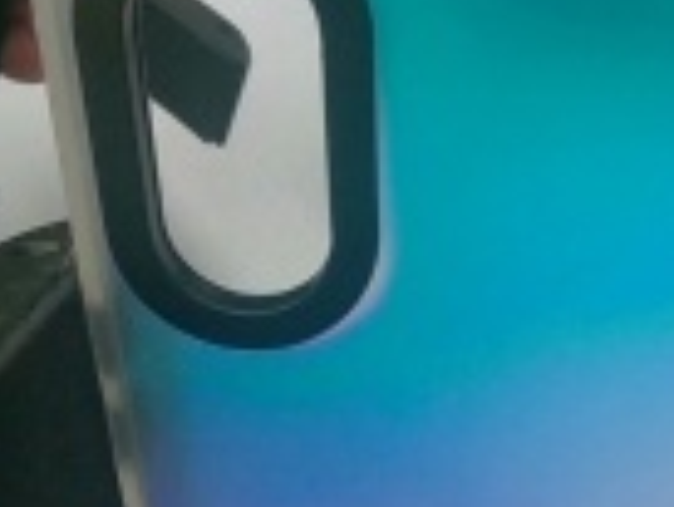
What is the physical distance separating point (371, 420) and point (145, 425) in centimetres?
1.8

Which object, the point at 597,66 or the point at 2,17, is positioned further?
the point at 2,17

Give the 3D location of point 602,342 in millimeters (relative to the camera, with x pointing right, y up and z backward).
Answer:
(20, -7, -77)

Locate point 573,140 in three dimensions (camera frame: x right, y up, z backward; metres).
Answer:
(0.016, 0.008, -0.071)

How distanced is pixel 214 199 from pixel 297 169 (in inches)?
1.16

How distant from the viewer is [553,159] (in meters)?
0.072

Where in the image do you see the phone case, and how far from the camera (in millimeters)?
(592, 420), 79 millimeters

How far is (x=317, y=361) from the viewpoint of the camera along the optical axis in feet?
0.267

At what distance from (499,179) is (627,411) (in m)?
0.021

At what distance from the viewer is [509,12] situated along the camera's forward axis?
2.67 inches

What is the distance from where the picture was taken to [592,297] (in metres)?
0.075

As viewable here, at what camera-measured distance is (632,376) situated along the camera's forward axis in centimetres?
7.7

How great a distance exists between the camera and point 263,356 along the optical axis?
0.268ft

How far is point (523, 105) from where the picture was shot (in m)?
0.070

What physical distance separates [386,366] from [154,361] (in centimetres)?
1.7

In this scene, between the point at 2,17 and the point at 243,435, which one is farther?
the point at 2,17

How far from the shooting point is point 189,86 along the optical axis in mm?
228
